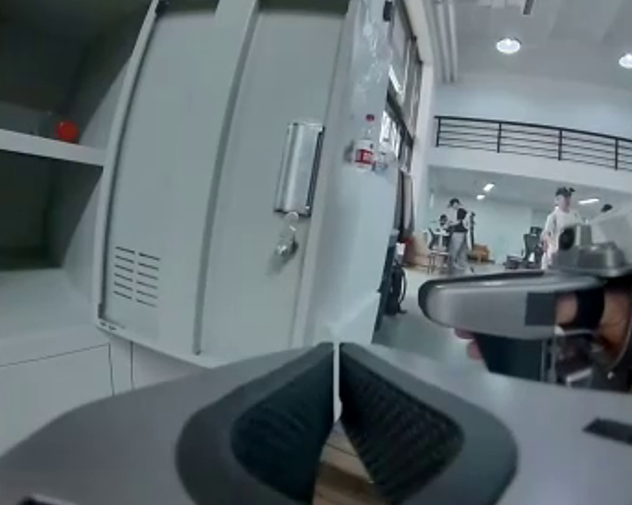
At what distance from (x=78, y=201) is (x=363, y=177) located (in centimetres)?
76.4

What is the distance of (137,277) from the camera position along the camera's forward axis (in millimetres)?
330

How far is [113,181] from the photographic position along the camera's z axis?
281 millimetres

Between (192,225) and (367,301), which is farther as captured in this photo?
(367,301)

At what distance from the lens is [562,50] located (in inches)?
120.84

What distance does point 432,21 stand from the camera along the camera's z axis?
3.561 meters

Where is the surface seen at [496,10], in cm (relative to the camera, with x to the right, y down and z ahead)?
(290.4, -379.5, 289.3)

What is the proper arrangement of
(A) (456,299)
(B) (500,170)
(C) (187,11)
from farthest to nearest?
(B) (500,170)
(C) (187,11)
(A) (456,299)

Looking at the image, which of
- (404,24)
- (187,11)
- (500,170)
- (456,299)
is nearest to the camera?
(456,299)

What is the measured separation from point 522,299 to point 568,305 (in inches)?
1.17

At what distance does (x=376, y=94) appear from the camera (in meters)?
1.005

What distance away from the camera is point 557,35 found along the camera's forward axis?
9.244 ft

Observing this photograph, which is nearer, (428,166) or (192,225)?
(192,225)

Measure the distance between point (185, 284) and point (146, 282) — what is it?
0.067 m

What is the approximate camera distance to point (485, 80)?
429.1 centimetres

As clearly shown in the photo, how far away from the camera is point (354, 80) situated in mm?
786

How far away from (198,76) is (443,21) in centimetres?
548.4

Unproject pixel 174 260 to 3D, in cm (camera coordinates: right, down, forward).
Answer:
(-16.7, 1.3, 31.3)

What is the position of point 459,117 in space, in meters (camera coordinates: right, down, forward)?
(2.843, -2.612, 4.637)

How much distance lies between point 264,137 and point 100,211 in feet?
0.682

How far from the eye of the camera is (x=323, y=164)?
257 mm

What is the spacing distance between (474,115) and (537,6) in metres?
2.287

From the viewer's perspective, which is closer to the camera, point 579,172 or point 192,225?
point 192,225
